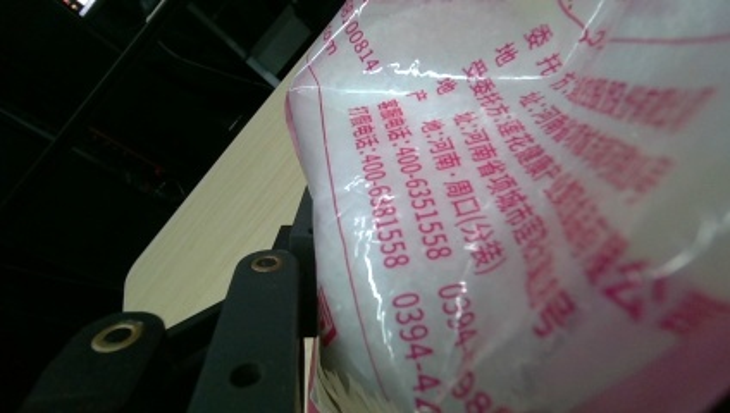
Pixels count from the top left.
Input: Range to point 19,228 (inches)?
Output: 45.5 in
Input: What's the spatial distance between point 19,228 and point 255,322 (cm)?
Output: 152.1 cm
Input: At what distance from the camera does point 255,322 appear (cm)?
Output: 6.1 cm
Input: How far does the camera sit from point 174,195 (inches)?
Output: 66.8 in
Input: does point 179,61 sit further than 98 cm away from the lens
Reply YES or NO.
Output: YES
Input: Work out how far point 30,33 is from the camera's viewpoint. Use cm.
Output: 125.0 cm
